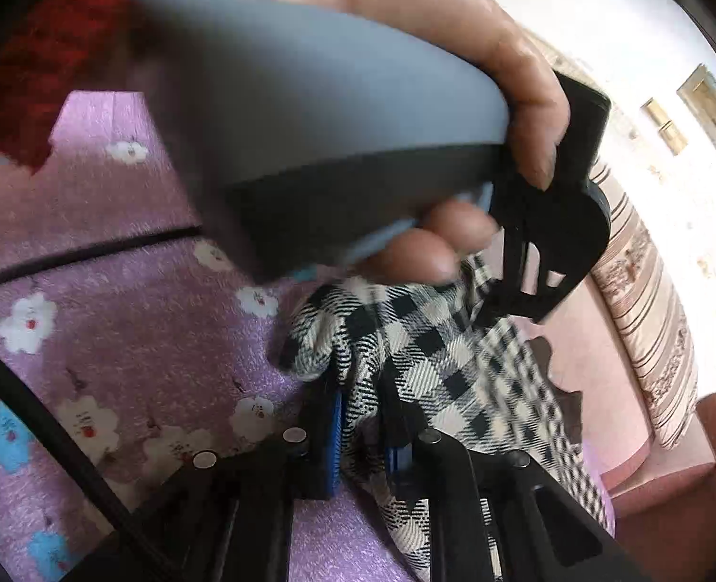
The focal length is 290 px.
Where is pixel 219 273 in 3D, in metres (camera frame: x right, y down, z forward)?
(-0.073, -0.010, 0.141)

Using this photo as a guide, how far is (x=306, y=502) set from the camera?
0.103m

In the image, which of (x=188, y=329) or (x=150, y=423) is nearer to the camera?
(x=150, y=423)

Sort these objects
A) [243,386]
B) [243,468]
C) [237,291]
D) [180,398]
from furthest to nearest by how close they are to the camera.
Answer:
[237,291]
[243,386]
[180,398]
[243,468]

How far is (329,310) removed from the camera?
129 millimetres

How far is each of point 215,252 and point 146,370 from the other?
7.6 cm

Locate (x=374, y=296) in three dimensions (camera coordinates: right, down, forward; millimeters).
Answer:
(8, 3, 147)

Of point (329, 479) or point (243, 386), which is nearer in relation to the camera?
point (329, 479)

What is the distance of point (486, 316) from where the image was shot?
0.206m

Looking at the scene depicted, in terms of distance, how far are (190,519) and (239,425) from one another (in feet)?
0.207

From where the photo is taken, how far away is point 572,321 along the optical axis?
17.28 inches

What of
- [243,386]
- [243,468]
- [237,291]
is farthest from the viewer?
[237,291]

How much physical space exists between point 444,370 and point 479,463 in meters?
0.089

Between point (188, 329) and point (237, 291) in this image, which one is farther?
point (237, 291)

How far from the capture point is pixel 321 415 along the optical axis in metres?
0.091

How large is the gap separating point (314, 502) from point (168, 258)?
0.449 feet

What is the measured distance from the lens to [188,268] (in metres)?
0.130

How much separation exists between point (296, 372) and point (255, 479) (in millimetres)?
64

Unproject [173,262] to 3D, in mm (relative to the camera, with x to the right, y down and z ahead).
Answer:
(-93, -15, 125)

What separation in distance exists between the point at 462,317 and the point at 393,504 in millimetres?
141

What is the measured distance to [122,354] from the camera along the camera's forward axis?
8.8cm

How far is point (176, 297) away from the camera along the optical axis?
11.8 cm

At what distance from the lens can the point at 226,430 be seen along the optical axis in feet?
0.334
